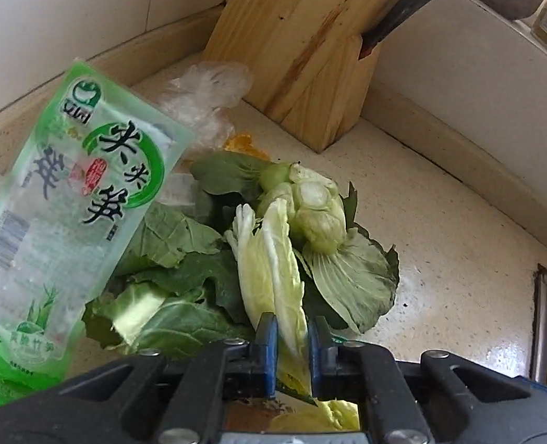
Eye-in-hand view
Along the optical axis, the surface at (308, 12) lies beyond the surface at (184, 251) by 0.101 metres.
The picture puts the surface at (311, 298) at a depth of 0.196 metres.
From the camera's viewpoint, the farther of the surface at (427, 142) and the surface at (187, 162) is the surface at (427, 142).
In the depth comparison of the surface at (310, 250) and the surface at (88, 414), the closer one is the surface at (88, 414).
The straight-line distance between the surface at (427, 142) and the surface at (310, 250) is 0.228 metres.
The surface at (184, 251) and the surface at (311, 298) are 0.072 metres apart.
